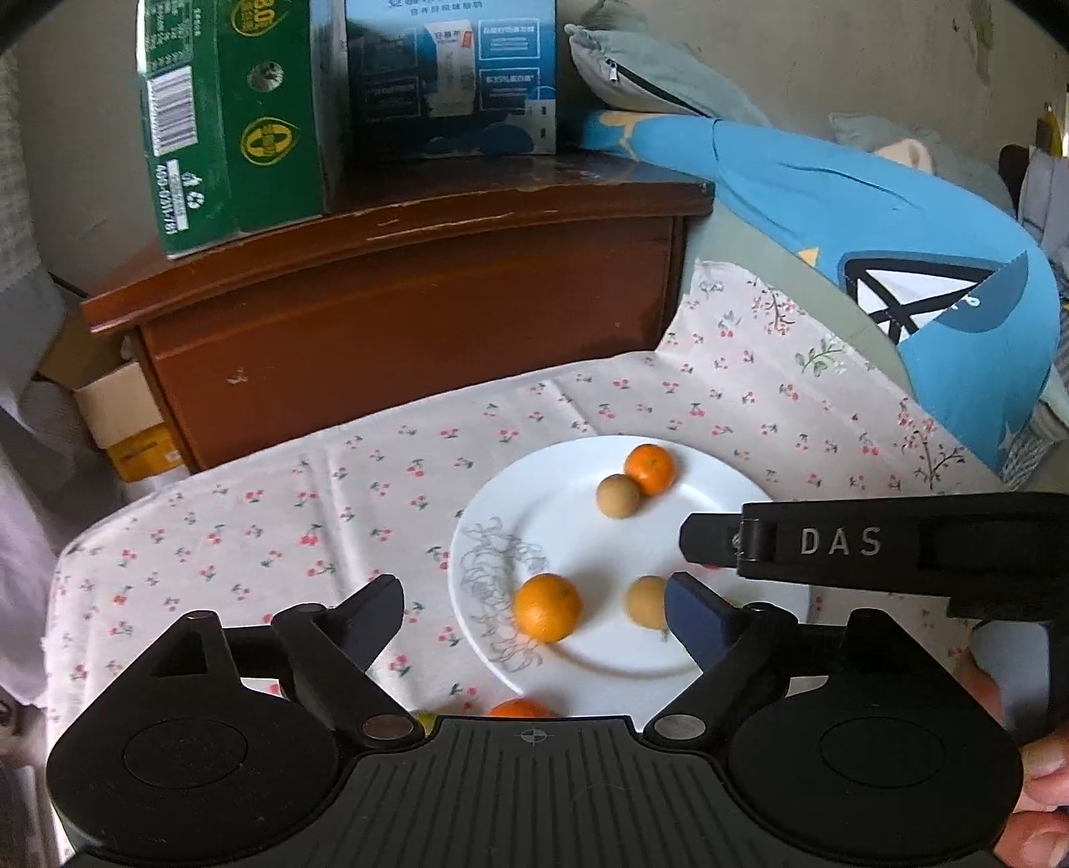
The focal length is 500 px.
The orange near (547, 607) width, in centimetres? Approx. 3.3 cm
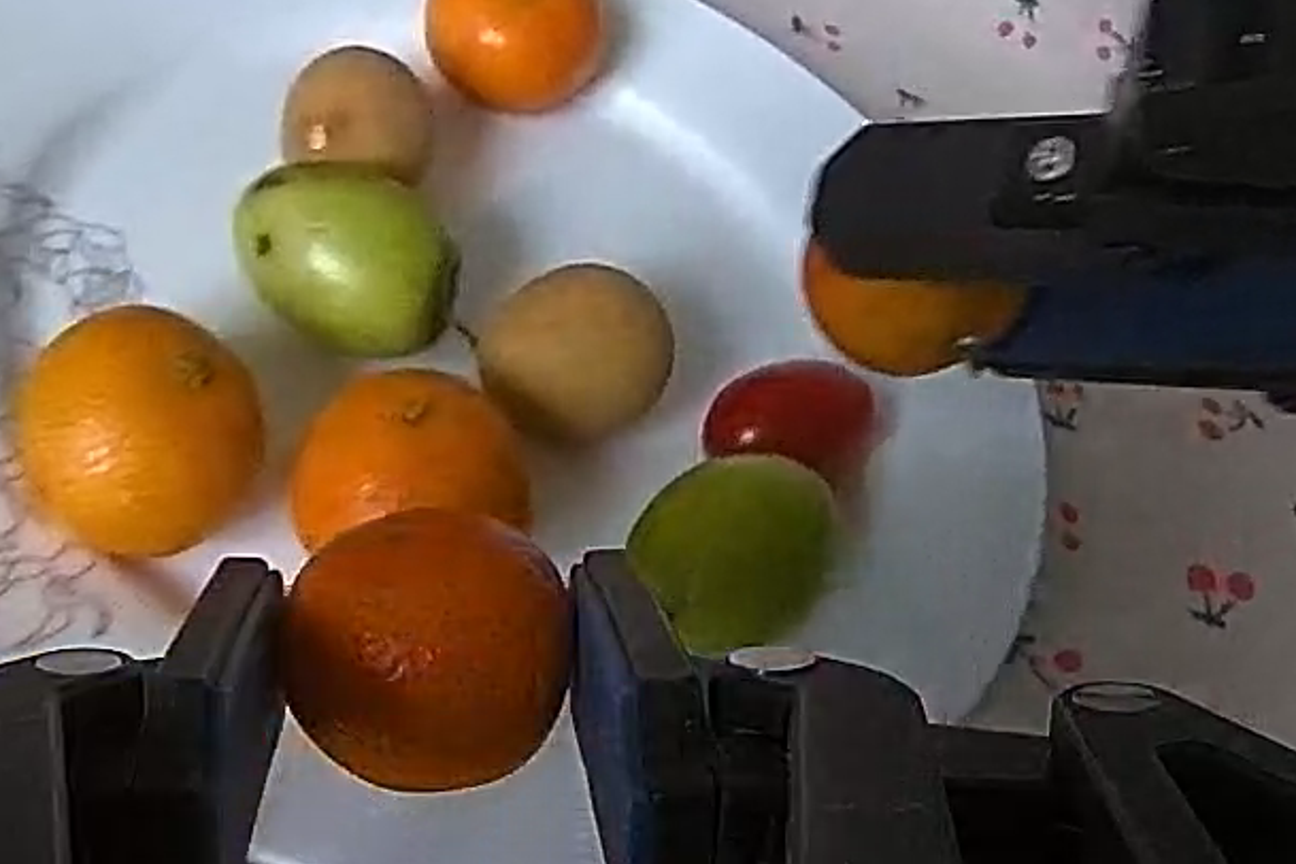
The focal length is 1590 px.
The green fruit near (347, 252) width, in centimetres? Approx. 3.5 cm
